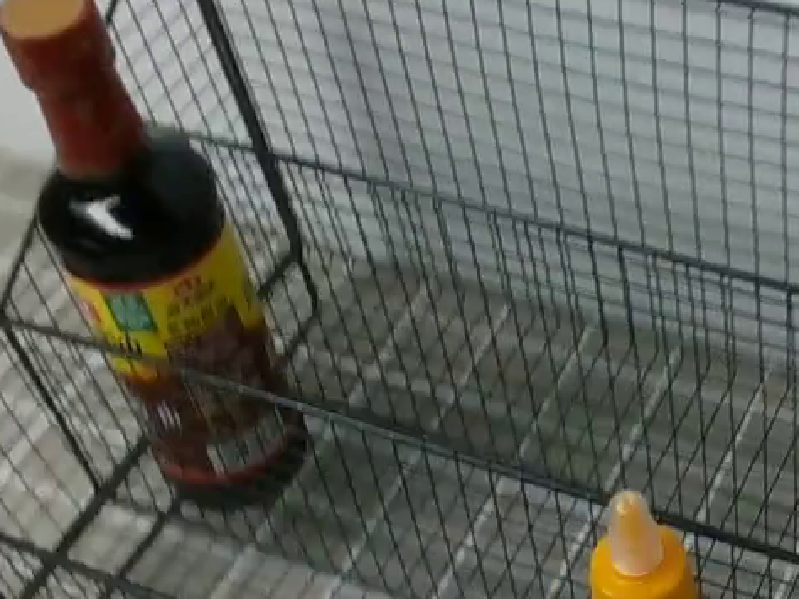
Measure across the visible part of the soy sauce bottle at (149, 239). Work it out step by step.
Physical size ≈ 6.4 cm
Edge pixels: (67, 279), (222, 204)
Apparent size = √((222 − 67)² + (279 − 204)²) = 172 px
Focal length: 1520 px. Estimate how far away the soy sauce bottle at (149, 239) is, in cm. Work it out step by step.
Depth = focal length × physical size / apparent size = 1520 × 6.4 / 172 = 56.6 cm
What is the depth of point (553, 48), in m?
0.662
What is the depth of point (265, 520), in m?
0.724
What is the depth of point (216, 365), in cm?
61.5
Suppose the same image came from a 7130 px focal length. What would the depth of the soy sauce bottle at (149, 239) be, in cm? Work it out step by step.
Depth = focal length × physical size / apparent size = 7130 × 6.4 / 172 = 265.3 cm
